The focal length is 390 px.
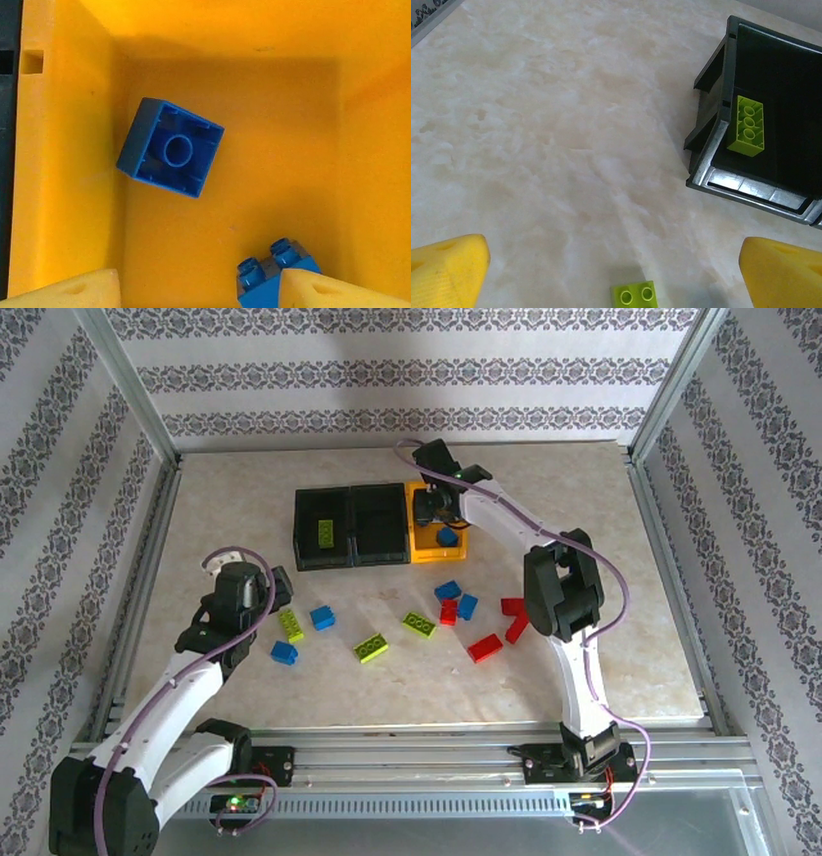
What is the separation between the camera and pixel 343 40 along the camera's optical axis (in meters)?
0.154

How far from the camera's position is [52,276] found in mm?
110

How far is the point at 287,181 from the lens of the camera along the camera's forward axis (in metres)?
0.174

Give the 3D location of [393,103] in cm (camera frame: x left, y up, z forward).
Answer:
(-6.0, 1.6, 12.3)

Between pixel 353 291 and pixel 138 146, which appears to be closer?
pixel 353 291

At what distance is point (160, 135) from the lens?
6.01 inches

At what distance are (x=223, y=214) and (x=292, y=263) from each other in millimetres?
44

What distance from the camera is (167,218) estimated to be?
17.7 cm

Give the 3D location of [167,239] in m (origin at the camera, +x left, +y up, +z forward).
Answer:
(0.017, -0.039, 0.176)

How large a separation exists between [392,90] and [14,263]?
12.5cm

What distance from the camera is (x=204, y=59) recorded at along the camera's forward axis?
17.7cm

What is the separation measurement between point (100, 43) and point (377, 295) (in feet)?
0.389

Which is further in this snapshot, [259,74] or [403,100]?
[259,74]

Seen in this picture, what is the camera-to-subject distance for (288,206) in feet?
0.570

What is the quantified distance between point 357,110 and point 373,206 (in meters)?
0.041

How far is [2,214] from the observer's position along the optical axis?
104 millimetres

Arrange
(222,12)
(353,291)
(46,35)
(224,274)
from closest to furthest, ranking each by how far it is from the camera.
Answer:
1. (353,291)
2. (46,35)
3. (222,12)
4. (224,274)

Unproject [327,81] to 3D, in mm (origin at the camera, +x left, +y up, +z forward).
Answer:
(-55, 33, 175)

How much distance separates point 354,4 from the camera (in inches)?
4.89

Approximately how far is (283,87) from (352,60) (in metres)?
0.031

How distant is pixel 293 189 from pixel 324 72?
5.5 cm

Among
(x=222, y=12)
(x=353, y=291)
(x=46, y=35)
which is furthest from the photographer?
(x=222, y=12)

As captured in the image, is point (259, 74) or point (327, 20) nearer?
point (327, 20)
